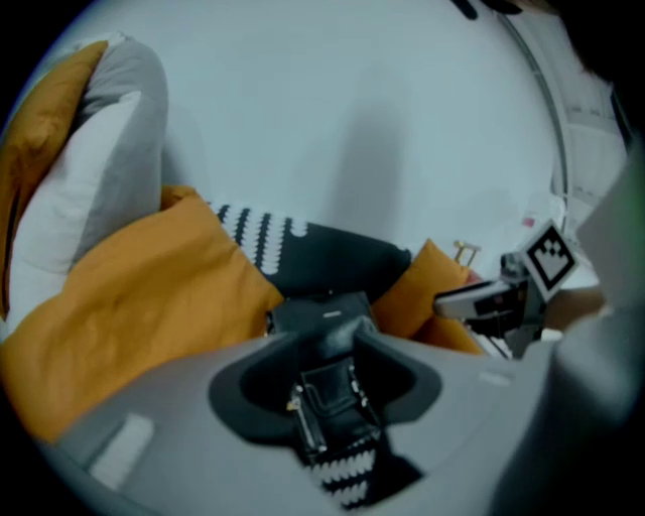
1. The spot at pixel (266, 161) or the backpack, farther from camera?
The spot at pixel (266, 161)
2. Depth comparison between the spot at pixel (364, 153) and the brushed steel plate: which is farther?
Brushed steel plate not visible
3. Straight-line distance, the spot at pixel (298, 224) to the spot at pixel (227, 220)?
204 millimetres
